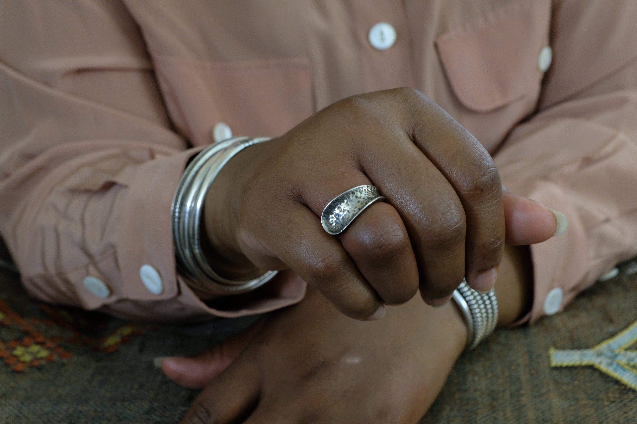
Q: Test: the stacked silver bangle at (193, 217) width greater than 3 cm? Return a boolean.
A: True
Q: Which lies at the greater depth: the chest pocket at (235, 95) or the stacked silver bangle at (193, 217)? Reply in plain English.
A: The chest pocket is further.
